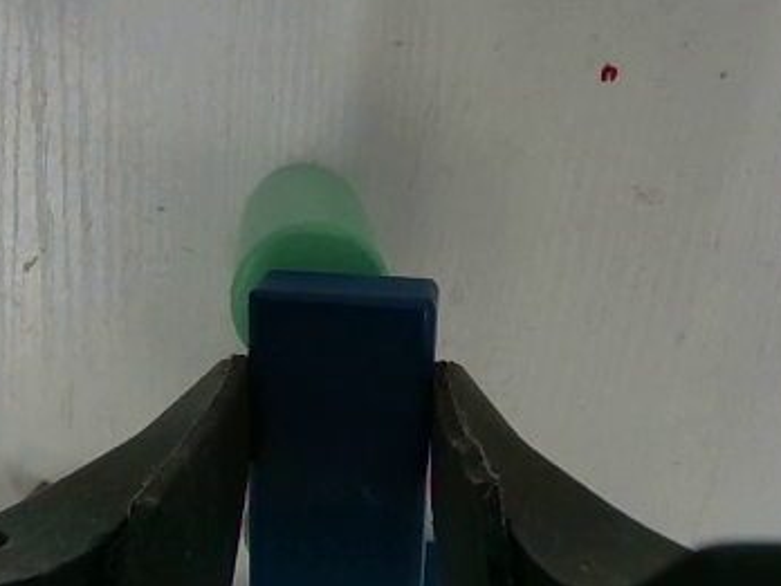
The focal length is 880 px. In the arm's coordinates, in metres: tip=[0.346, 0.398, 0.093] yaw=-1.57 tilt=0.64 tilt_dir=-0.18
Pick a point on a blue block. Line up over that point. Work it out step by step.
Blue block: at (342, 344)
Going straight down, the gripper lands at: (342, 378)
Offset right in the picture ≈ -0.001 m
Offset up in the picture ≈ 0.010 m
Picture right, in the arm's axes = (cos(yaw), sin(yaw)) = (cos(-1.57), sin(-1.57)) = (0.001, -1.000)
Picture up, in the arm's axes = (-sin(yaw), cos(yaw)) = (1.000, 0.001)
Move = offset right × picture right + offset up × picture up = -0.001 × (0.001, -1.000) + 0.010 × (1.000, 0.001) = (0.010, 0.001) m
New position = tip + move = (0.346, 0.398) + (0.010, 0.001) = (0.356, 0.399) m
Length of the move = √(0.010² + 0.001²) = 0.010 m
Lined up before the move (within 0.02 m)? 0.010 < 0.02, so yes
